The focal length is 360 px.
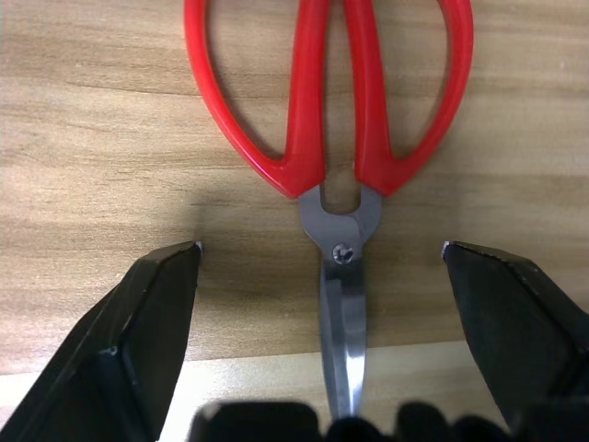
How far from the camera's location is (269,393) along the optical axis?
0.110 m

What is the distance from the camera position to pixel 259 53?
0.364 feet

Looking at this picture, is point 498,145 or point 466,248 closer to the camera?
point 466,248

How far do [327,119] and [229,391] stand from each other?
0.088 m

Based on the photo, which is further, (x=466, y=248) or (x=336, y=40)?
(x=336, y=40)

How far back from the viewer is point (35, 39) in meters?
0.103

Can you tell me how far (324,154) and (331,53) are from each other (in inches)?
1.26

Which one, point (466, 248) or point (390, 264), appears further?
point (390, 264)

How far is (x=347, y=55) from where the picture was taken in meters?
0.114

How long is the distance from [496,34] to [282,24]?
0.075 m

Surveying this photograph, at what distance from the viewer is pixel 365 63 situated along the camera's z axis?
0.359 ft

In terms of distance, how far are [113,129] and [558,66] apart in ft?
0.496

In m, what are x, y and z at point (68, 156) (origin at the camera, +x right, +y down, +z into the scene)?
(-0.065, -0.019, 0.103)

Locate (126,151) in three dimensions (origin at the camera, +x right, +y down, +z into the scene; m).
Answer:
(-0.049, -0.021, 0.105)

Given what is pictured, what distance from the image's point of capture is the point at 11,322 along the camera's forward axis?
0.101m

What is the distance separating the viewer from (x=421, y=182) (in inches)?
4.61

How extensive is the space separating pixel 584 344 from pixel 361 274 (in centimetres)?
5.7

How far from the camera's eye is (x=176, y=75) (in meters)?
0.108

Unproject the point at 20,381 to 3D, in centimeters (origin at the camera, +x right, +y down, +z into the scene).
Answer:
(-7.7, 4.5, 10.1)

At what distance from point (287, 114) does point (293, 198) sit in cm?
2.6

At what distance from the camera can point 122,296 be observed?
0.069m
